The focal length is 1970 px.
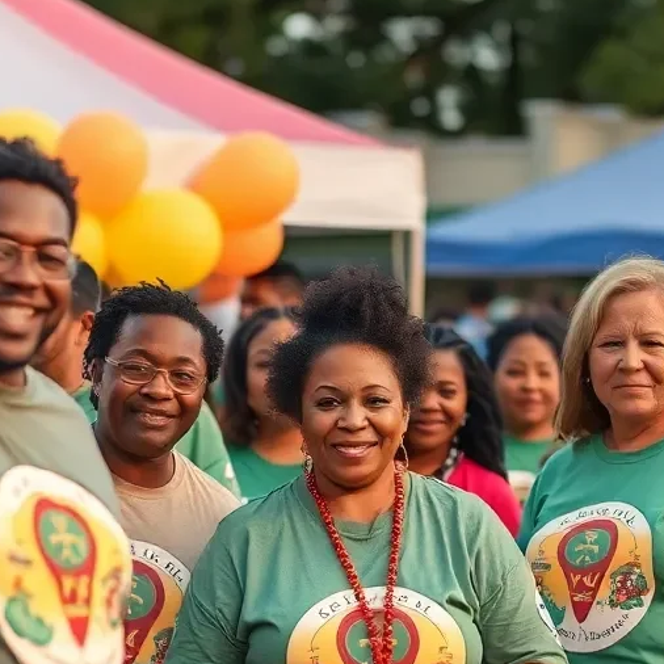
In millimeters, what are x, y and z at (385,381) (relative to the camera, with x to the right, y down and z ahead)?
(92, 85, 3416)

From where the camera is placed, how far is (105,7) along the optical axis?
87.0 ft

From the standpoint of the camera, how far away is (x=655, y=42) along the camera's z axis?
75.0ft

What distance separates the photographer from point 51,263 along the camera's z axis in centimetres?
251

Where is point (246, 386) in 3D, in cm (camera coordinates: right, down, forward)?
(-23, 15, 532)

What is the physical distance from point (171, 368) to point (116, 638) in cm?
110

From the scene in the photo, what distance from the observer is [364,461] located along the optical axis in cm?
336

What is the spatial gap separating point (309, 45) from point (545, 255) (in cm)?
1588

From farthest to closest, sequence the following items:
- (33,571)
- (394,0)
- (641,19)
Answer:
(394,0) > (641,19) > (33,571)

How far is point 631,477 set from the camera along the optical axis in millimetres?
3809

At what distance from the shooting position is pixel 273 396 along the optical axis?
356cm

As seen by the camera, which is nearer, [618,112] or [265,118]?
[265,118]

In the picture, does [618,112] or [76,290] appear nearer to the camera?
[76,290]

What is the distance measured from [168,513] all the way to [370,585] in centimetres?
49

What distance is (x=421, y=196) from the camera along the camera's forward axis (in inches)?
365

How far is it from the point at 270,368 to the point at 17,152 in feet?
3.56

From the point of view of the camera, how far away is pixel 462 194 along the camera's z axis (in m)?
27.5

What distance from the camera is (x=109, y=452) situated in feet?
11.8

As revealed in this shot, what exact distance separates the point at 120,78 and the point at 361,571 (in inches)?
234

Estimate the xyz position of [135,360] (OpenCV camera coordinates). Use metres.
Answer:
(-0.36, 0.05, 3.60)

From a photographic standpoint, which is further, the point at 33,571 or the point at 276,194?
the point at 276,194

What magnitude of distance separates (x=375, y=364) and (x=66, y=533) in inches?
41.5

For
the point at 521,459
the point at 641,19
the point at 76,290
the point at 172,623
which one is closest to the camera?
the point at 172,623
